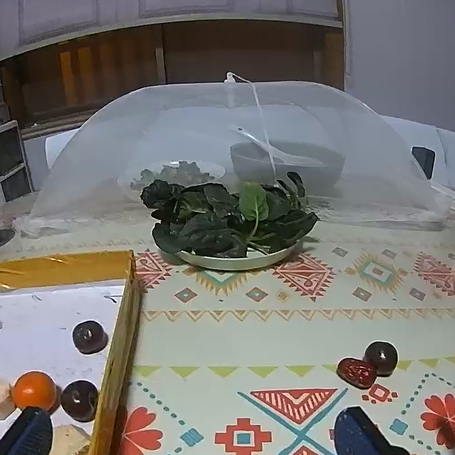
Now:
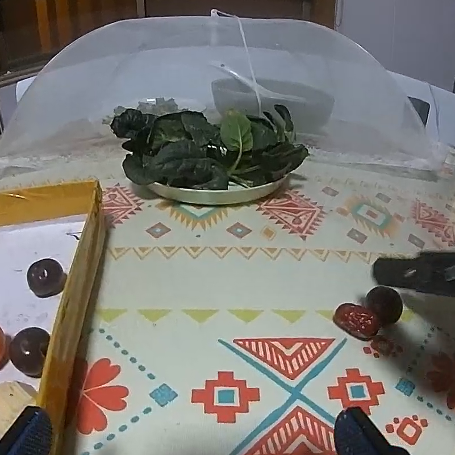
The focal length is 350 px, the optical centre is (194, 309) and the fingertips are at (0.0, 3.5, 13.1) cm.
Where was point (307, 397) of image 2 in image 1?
[311, 438]
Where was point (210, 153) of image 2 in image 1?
[230, 223]
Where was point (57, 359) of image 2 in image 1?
[105, 409]
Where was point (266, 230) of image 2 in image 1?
[281, 294]
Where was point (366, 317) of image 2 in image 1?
[364, 369]
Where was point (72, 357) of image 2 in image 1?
[116, 406]
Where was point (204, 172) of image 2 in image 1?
[226, 242]
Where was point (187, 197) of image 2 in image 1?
[211, 264]
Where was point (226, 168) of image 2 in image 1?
[245, 236]
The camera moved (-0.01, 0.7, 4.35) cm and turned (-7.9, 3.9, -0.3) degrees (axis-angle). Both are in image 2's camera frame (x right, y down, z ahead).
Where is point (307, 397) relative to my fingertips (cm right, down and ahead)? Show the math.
Match in image 1: (311, 438)
Lens distortion: too large to triangulate
Depth by eye ≈ 18.8 cm
Right of the camera ≈ 6.4 cm
Down from the camera ≈ 5.0 cm
Offset = (right, down, depth) - fingertips = (6.4, 5.0, 18.8) - (0.0, 3.5, 13.1) = (6.4, 1.5, 5.7) cm
Between the fingers? no
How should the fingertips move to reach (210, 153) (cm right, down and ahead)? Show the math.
Match in image 1: (230, 223)
Lens distortion: too large to triangulate
Depth by eye ≈ 31.4 cm
Right of the camera ≈ 1.6 cm
Down from the camera ≈ -15.1 cm
Offset = (right, down, depth) - fingertips = (1.6, -15.1, 31.4) - (0.0, 3.5, 13.1) = (1.6, -18.6, 18.3) cm
Between the fingers? no
